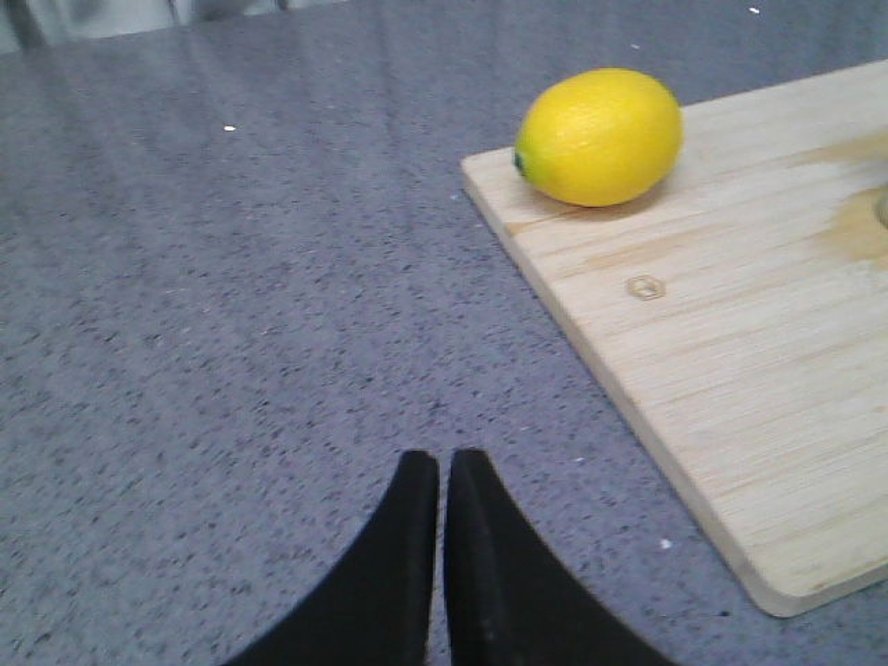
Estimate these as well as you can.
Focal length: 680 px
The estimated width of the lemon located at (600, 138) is 8 centimetres.
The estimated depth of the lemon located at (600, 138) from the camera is 31 centimetres.
